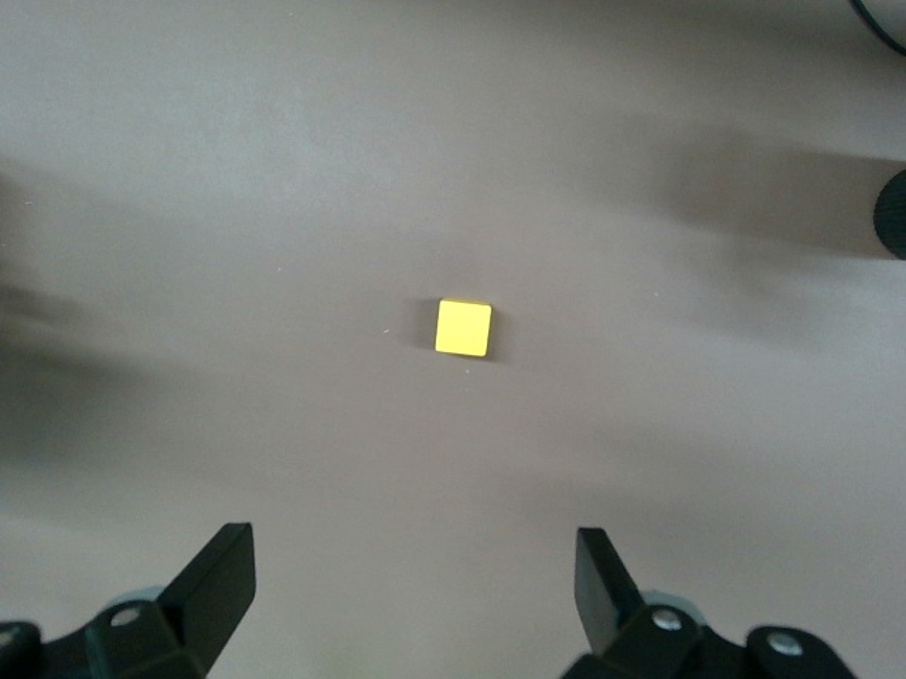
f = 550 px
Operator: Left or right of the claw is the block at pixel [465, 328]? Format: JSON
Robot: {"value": "right"}
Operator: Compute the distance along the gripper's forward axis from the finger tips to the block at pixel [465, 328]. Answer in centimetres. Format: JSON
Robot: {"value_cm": 37.8}
